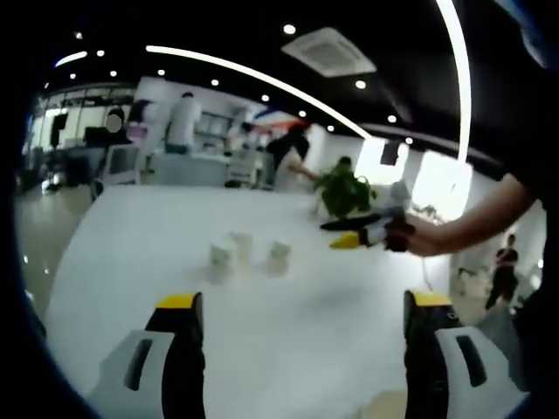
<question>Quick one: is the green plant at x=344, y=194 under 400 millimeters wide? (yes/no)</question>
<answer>yes</answer>
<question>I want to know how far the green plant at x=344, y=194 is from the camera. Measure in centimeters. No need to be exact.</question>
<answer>78 centimeters</answer>
